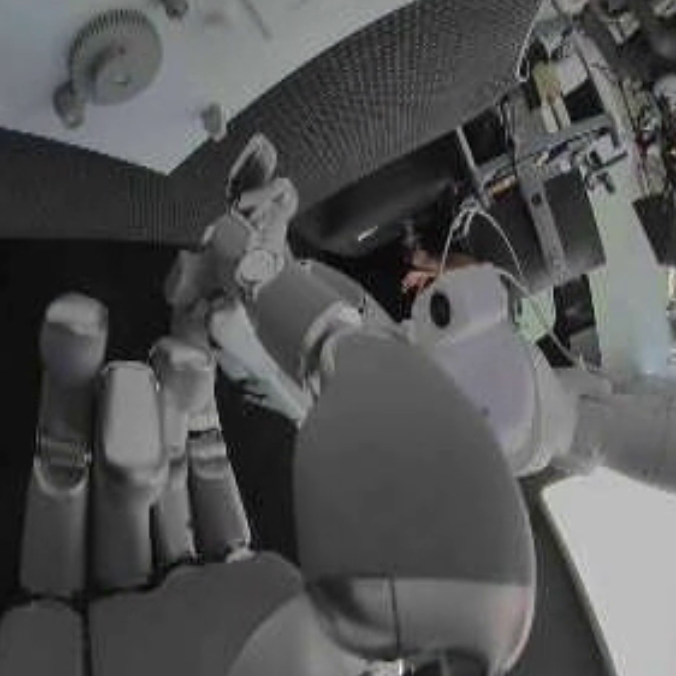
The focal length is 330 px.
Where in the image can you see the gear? 119,46
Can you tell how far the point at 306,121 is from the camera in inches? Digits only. 14.6
